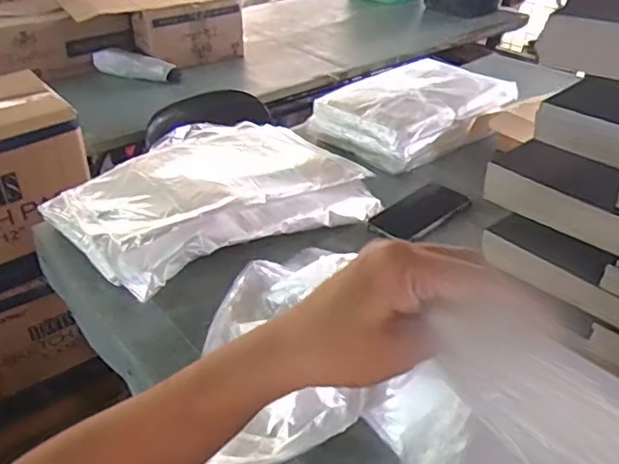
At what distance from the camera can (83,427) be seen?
30.7cm

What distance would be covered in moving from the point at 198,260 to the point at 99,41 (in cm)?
157.9

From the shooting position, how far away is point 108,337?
790 mm

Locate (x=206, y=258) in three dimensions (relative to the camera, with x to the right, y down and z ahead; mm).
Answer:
(-144, 38, 800)

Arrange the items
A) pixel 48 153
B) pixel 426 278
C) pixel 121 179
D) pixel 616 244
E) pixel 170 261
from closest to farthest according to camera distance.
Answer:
pixel 426 278
pixel 616 244
pixel 170 261
pixel 121 179
pixel 48 153

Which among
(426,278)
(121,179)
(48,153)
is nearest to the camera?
(426,278)

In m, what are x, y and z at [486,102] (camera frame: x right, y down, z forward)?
(0.323, -0.237, 1.091)

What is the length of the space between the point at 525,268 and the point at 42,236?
79.8 centimetres

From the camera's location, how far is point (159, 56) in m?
2.039

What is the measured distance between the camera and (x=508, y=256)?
22.64 inches

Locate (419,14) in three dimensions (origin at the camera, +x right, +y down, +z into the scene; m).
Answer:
(0.475, -0.949, 2.575)

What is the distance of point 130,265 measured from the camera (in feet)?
2.582

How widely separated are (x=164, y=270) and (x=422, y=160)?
1.698 feet

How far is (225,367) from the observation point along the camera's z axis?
29.0 centimetres

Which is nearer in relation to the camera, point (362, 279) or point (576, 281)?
point (362, 279)

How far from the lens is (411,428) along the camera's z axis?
56.8cm

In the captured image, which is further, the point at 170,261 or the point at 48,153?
the point at 48,153

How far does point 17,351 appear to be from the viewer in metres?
1.499

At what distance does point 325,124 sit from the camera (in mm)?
1132

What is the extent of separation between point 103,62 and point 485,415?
2179 mm

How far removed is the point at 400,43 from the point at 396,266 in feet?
7.015

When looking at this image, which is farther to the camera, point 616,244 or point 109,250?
point 109,250

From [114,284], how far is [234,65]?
148.0 cm
